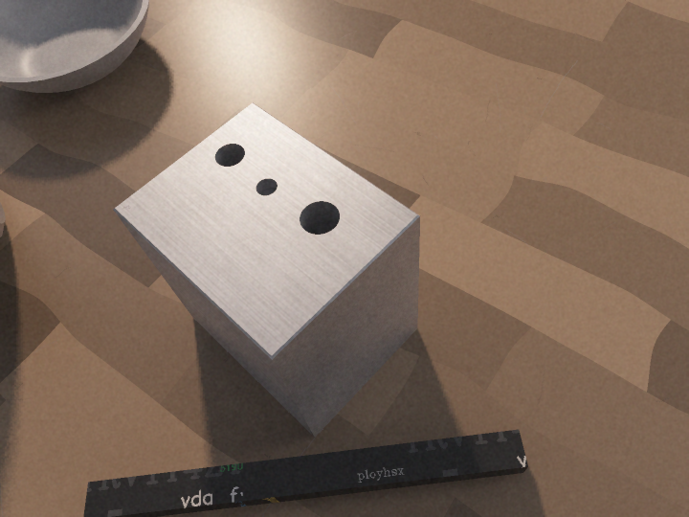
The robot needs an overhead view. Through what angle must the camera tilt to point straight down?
roughly 32°
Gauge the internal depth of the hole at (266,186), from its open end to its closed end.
roughly 0.4 cm
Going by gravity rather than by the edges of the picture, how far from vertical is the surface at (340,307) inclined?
roughly 0°
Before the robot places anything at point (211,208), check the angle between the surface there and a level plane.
roughly 0°
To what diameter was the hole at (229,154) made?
roughly 0.8 cm
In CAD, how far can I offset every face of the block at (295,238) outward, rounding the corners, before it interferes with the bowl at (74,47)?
roughly 11.5 cm
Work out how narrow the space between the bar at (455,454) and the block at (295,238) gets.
roughly 0.7 cm
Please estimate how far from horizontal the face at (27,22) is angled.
roughly 45°
